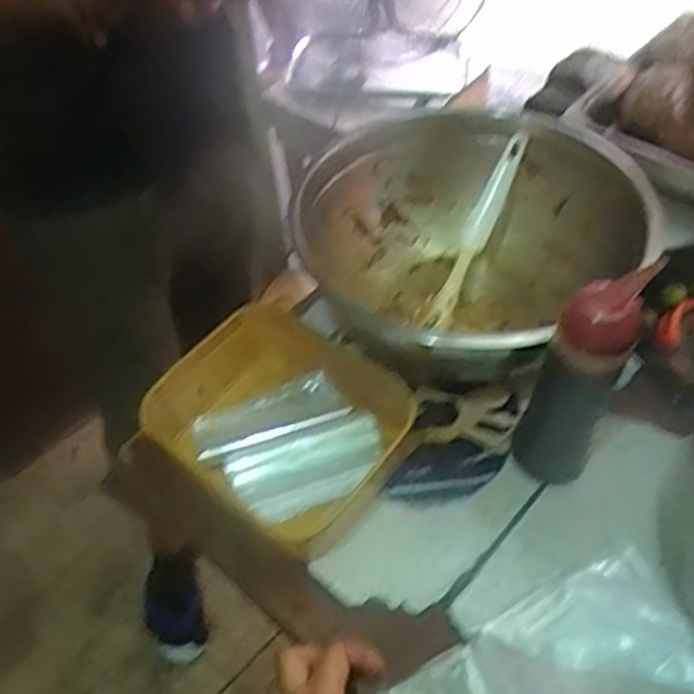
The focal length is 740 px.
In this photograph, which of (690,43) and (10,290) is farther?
(10,290)

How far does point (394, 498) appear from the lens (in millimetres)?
627

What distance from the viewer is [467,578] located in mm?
585

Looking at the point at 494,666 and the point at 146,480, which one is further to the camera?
the point at 146,480

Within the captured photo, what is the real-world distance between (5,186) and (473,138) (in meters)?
0.876

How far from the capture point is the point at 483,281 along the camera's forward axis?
79.9 centimetres

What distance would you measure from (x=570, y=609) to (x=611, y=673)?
51 mm

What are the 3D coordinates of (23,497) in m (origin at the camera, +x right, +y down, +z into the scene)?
(-0.758, 0.351, 1.736)

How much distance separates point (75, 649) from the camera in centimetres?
139.3

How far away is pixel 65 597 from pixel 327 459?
1018mm

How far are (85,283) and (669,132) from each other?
1163mm

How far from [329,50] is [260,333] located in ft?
5.814

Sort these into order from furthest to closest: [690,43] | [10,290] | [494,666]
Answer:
1. [10,290]
2. [690,43]
3. [494,666]

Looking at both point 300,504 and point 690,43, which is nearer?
point 300,504

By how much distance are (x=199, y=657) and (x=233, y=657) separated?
2.57 inches

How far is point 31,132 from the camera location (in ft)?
3.880

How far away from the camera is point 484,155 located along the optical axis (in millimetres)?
815

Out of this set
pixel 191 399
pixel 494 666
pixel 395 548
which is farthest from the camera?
pixel 191 399

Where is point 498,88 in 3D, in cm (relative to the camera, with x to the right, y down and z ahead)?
(40.9, -70.0, 200.4)

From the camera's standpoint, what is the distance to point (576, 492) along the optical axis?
627 mm

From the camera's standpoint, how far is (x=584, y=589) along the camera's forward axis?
567 millimetres

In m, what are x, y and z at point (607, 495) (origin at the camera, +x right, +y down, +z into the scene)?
(0.217, 0.124, 0.619)

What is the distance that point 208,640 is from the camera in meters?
1.413
